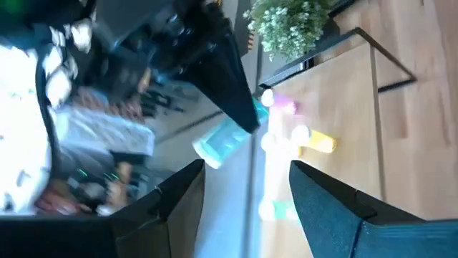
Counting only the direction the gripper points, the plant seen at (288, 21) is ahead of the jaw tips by 0.396 metres.
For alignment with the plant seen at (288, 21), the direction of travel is right.
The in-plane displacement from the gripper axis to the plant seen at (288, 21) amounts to 0.101 metres to the right and 0.103 metres up.
